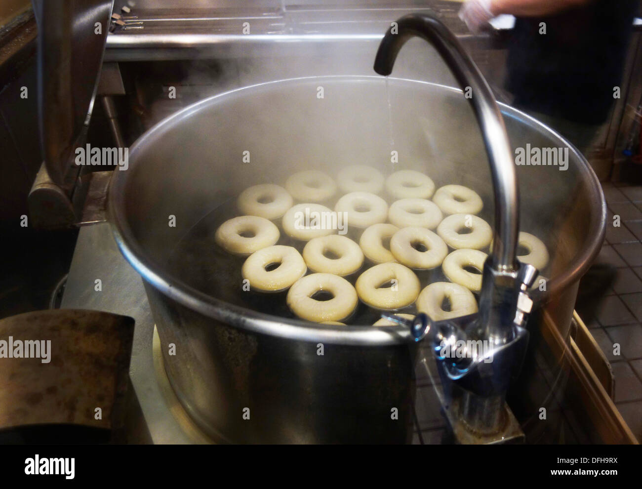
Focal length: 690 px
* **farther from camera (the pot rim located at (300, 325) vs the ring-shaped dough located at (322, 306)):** ring-shaped dough
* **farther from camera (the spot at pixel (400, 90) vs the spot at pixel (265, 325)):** spot at pixel (400, 90)
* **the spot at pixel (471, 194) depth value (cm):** 123.3
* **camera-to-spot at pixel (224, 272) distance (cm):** 111.9
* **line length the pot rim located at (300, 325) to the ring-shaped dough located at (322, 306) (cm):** 31.8
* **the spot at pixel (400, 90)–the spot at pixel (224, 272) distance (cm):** 42.7
